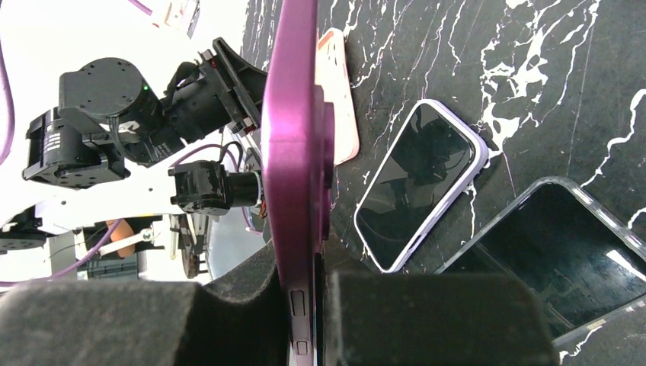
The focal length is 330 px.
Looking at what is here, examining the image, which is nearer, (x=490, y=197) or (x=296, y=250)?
(x=296, y=250)

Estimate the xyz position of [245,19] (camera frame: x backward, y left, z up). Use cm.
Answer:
(-66.4, 15.8, 33.8)

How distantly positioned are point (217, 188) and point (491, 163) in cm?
41.1

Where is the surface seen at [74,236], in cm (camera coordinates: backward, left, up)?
(-91.3, 69.7, -14.1)

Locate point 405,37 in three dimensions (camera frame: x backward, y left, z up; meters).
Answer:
(-0.291, -0.073, 0.132)

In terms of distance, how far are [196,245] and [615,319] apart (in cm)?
114.2

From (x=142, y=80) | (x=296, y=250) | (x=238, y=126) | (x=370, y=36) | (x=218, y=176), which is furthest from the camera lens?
(x=218, y=176)

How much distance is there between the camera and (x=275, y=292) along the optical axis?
68mm

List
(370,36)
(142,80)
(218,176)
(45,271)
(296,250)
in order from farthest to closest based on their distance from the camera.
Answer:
1. (45,271)
2. (218,176)
3. (370,36)
4. (142,80)
5. (296,250)

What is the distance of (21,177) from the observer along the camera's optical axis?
342mm

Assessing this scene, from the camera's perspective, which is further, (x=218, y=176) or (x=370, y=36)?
(x=218, y=176)

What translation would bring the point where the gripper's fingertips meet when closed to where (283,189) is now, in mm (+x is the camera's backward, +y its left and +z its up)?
(100, -2, 17)

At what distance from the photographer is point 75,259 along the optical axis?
3.083ft

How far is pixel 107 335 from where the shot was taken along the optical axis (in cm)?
3.0

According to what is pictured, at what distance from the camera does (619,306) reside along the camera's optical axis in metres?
0.163

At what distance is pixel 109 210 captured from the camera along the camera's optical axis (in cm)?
48.2

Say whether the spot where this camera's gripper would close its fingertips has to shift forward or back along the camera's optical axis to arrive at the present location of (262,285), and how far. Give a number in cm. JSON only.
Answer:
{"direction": "back", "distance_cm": 7.5}

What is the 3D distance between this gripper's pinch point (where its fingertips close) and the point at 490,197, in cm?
14.6

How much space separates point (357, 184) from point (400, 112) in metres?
0.094

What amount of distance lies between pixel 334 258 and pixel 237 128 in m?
0.299

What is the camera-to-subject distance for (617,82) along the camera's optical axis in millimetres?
167

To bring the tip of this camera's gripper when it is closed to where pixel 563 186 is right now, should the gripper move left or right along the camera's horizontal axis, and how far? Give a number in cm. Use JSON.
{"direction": "right", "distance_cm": 14.1}

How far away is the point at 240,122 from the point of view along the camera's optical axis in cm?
35.5

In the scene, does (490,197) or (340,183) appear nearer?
(490,197)

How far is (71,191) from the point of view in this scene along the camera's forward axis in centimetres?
47.2

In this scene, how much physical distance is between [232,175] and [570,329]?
500 mm

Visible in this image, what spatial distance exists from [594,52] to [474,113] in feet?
0.244
